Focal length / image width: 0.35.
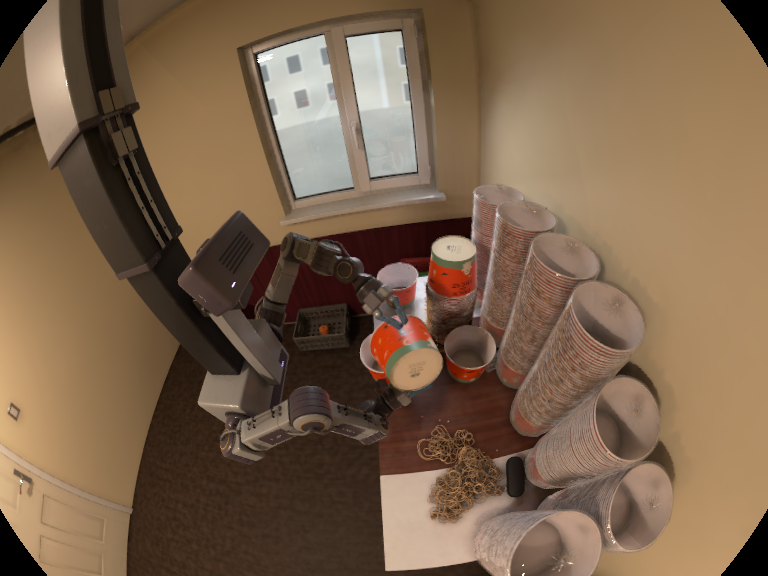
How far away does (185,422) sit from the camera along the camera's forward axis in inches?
60.10

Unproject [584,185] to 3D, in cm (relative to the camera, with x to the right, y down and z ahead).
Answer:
(57.4, -29.4, 57.4)

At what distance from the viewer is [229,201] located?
4.652 ft

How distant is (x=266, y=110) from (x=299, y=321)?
4.977 feet

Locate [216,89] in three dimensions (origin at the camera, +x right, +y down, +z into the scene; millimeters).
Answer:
(-893, -1058, 943)

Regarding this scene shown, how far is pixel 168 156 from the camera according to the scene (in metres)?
1.13

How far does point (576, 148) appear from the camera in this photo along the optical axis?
55.8cm

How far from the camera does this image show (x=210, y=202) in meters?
1.40

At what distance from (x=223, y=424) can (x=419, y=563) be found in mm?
1678

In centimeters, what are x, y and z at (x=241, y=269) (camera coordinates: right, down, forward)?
(-24.0, -3.1, 40.5)

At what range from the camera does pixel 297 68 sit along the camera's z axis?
2.11 meters

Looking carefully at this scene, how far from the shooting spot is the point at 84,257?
1083 mm

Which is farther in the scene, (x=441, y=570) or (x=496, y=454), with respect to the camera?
(x=441, y=570)

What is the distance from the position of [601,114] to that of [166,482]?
2.97 m

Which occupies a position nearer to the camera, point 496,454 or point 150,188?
point 150,188

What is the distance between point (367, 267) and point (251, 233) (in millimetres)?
1387

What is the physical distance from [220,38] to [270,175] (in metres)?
0.89

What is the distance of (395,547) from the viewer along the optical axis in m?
0.51

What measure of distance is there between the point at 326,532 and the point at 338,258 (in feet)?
4.83

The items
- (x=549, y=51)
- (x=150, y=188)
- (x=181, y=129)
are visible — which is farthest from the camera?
(x=181, y=129)

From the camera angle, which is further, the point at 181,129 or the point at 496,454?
the point at 181,129

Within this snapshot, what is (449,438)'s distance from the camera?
2.403ft

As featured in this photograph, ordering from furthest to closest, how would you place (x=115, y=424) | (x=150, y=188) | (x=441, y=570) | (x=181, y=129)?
(x=115, y=424) → (x=181, y=129) → (x=441, y=570) → (x=150, y=188)
